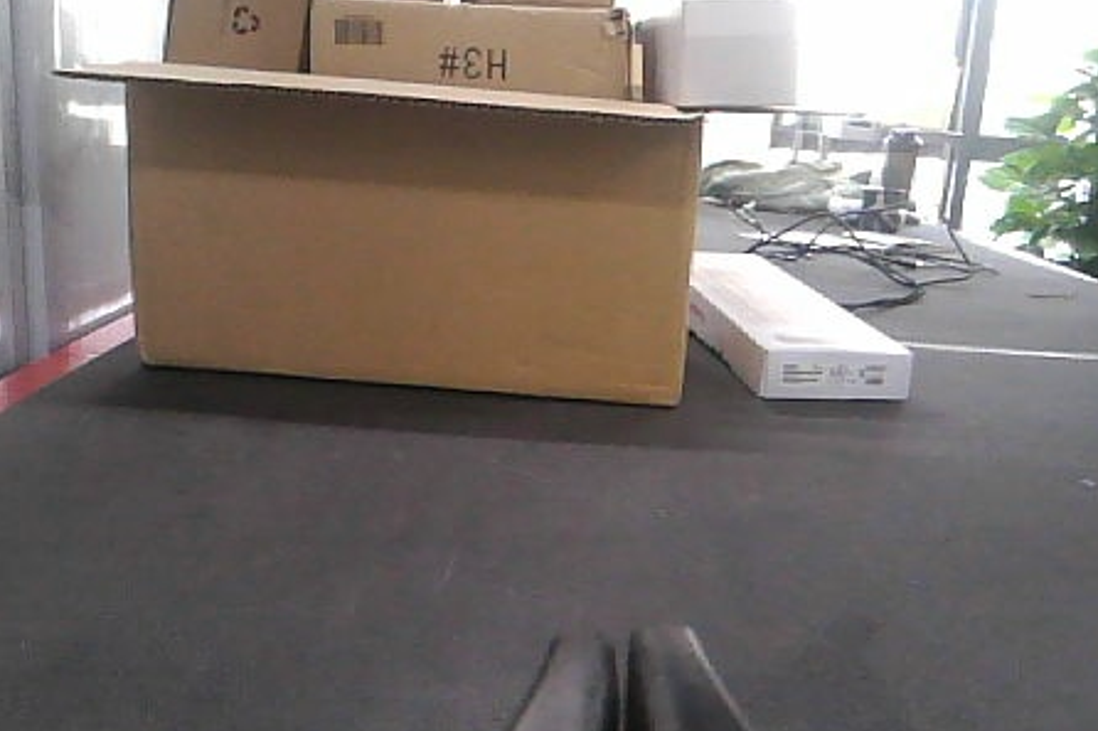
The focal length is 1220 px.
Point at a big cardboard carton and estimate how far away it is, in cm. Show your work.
Position in the image: (417, 242)
Edges: (132, 212), (689, 258)
Size in pixels = √((689 - 132)² + (258 - 212)²) = 559 px
Actual size ≈ 43.7 cm
Distance from the camera = focal length · actual size / size in pixels = 1220 · 43.7 / 559 = 95.4 cm
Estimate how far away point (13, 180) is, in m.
1.012
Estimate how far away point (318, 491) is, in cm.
75.2
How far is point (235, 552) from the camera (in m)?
0.651
